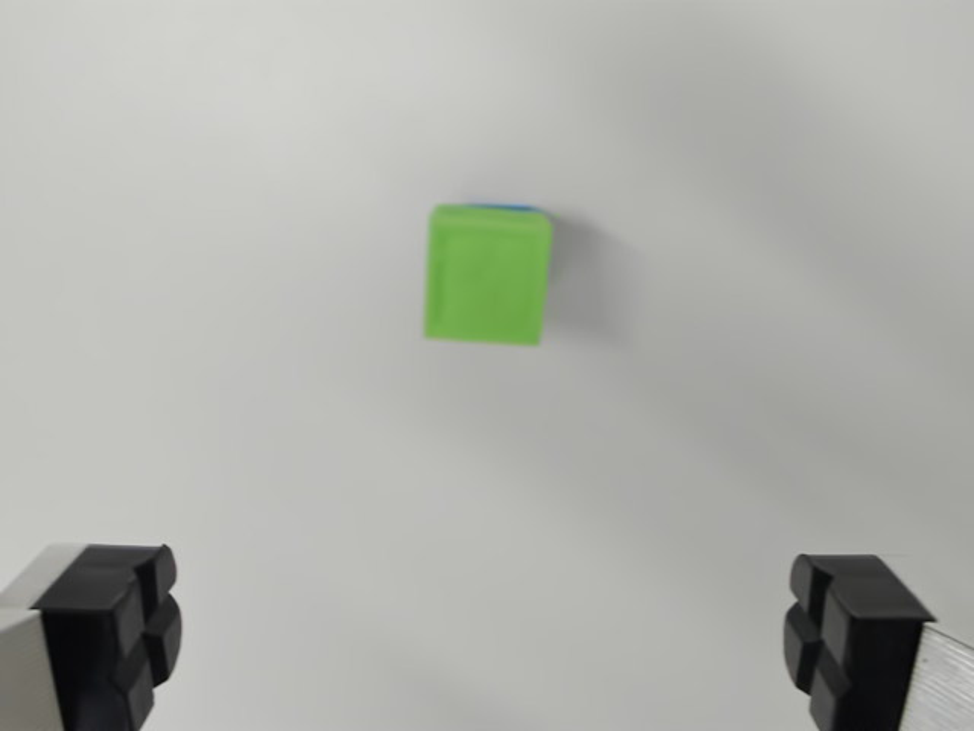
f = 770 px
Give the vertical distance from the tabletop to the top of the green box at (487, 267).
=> 104 mm
